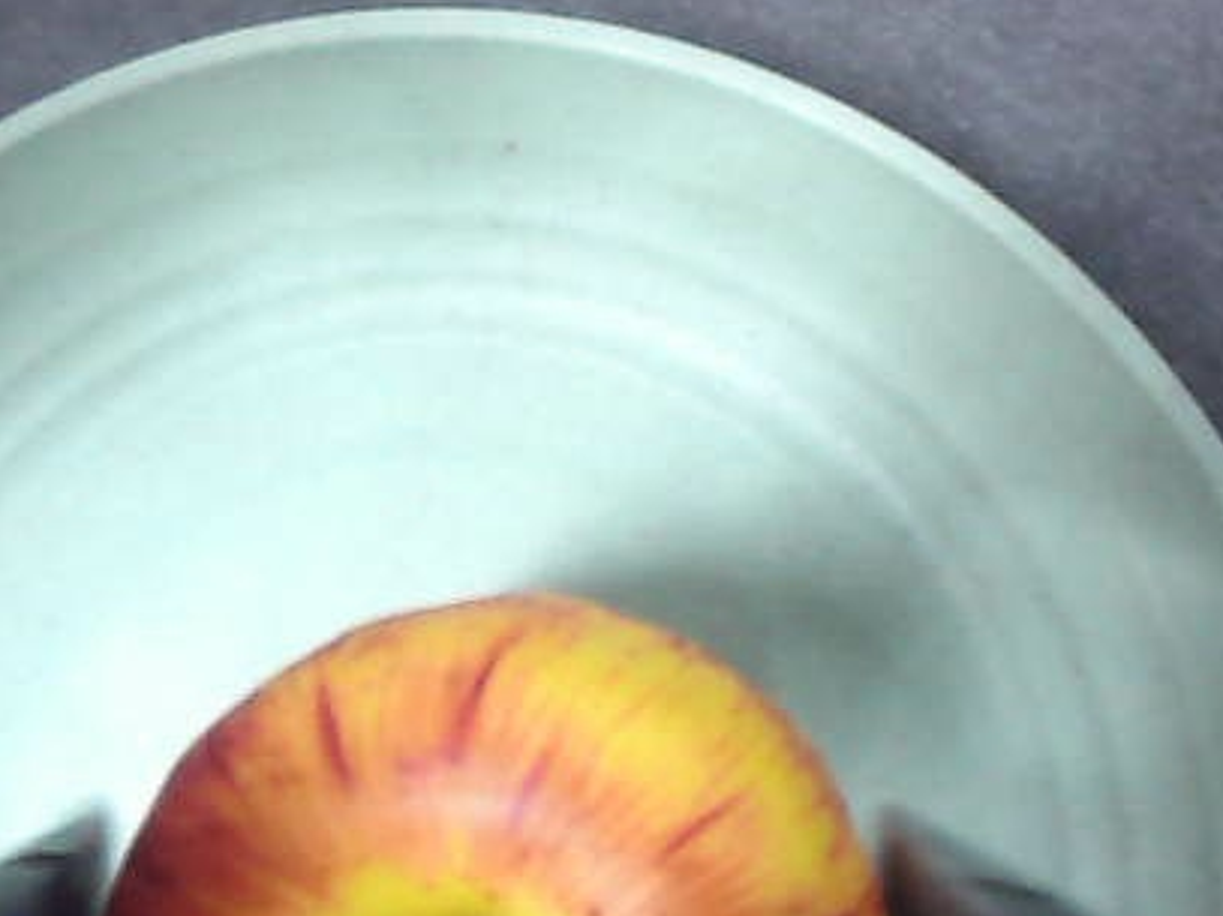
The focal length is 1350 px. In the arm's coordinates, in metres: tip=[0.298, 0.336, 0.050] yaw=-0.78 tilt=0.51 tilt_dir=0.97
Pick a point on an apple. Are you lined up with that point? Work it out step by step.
Apple: at (506, 905)
Going straight down, the gripper lands at: (497, 846)
Gap right in the picture: about 0.004 m
Gap up in the picture: about -0.003 m
Picture right, in the arm's axes = (cos(yaw), sin(yaw)) = (cos(-0.78), sin(-0.78)) = (0.711, -0.703)
Picture up, in the arm's axes = (-sin(yaw), cos(yaw)) = (0.703, 0.711)
Move = gap right * picture right + gap up * picture up = 0.004 * (0.711, -0.703) + (-0.003) * (0.703, 0.711) = (0.001, -0.005) m
Goal = tip + move = (0.298, 0.336) + (0.001, -0.005) = (0.299, 0.331) m
Length of the move = sqrt(0.001^2 + (-0.005)^2) = 0.005 m
Lined up (within 0.02 m)? 0.005 < 0.02, so yes
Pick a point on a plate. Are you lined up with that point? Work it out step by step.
Plate: at (317, 325)
Going straight down, the gripper lands at: (497, 846)
Gap right in the picture: about -0.027 m
Gap up in the picture: about 0.064 m
Picture right, in the arm's axes = (cos(yaw), sin(yaw)) = (cos(-0.78), sin(-0.78)) = (0.711, -0.703)
Picture up, in the arm's axes = (-sin(yaw), cos(yaw)) = (0.703, 0.711)
Move = gap right * picture right + gap up * picture up = -0.027 * (0.711, -0.703) + 0.064 * (0.703, 0.711) = (0.026, 0.064) m
Goal = tip + move = (0.298, 0.336) + (0.026, 0.064) = (0.324, 0.400) m
Length of the move = sqrt(0.026^2 + 0.064^2) = 0.069 m
Lined up (within 0.02 m)? 0.069 >= 0.02, so no
